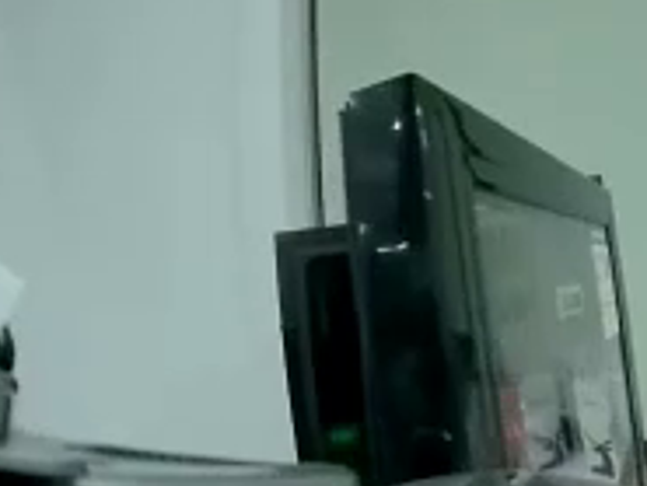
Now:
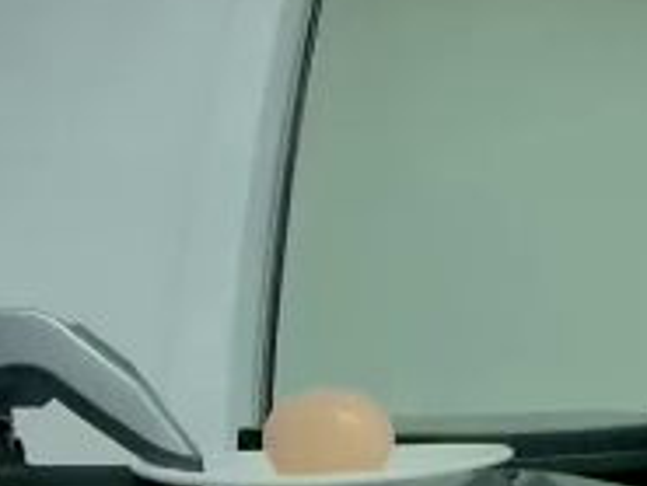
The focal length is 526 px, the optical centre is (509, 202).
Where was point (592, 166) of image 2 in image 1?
[574, 38]
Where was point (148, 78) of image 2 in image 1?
[187, 29]
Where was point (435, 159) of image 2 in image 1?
[434, 52]
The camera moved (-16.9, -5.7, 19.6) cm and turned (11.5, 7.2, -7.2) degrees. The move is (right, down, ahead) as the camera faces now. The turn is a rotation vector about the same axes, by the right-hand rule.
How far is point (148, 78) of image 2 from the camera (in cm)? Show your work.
Match in image 1: (187, 29)
Lens distortion: too large to triangulate
Estimated depth ≈ 92.8 cm
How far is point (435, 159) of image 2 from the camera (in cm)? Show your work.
Match in image 1: (434, 52)
Lens distortion: small
Without the rotation = (434, 52) rotated by (-11.5, -7.2, 7.2) degrees = (382, 147)
Disparity in x = 382 - 435 = -53 px
Pixels from centre = 382 - 509 = -127 px
Depth = (focal length × move right - pixels from centre × move ahead) / disparity = (526 × (-16.9) - (-127) × 19.6) / (-53) = (-8889.4 - (-2489.2)) / (-53) = -6400.2 / (-53) = 120.8 cm
